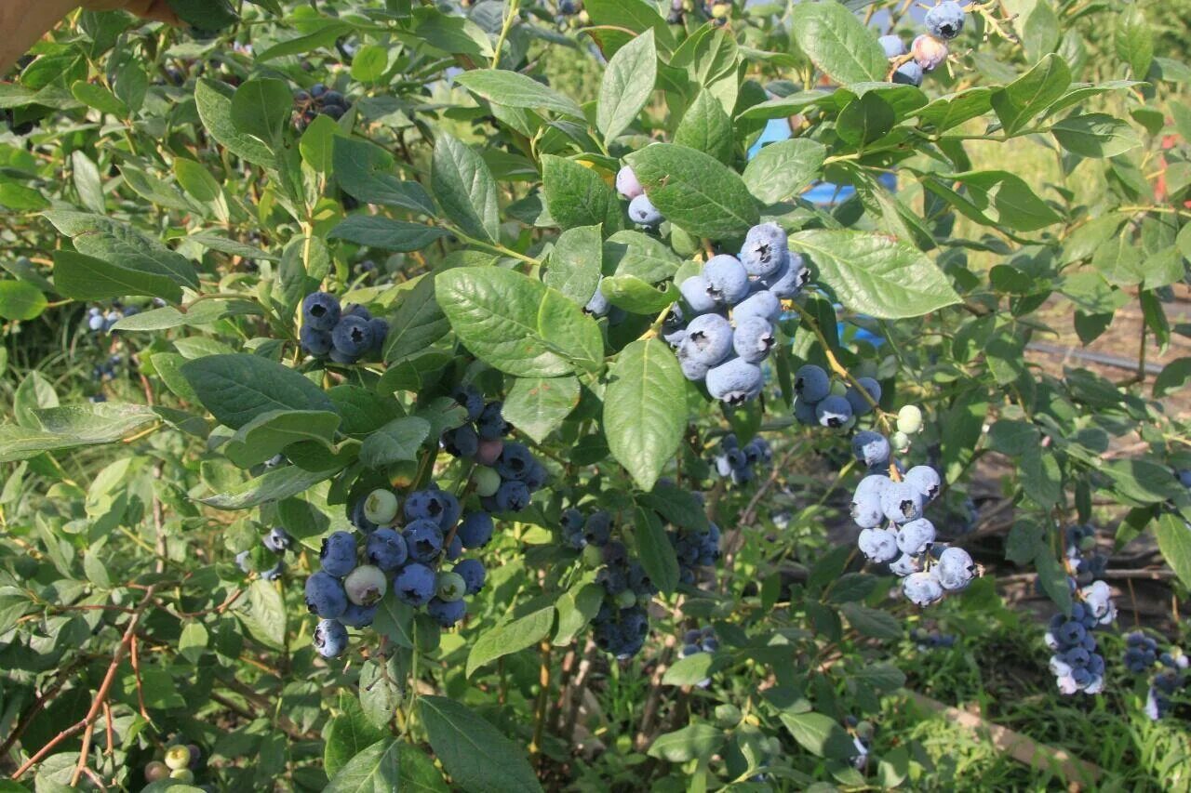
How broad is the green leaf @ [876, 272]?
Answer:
2.7cm
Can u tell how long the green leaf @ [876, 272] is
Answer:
6.0cm
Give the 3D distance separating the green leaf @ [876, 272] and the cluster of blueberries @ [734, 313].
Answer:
5.2cm
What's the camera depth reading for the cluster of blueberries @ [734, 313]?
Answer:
41.5cm
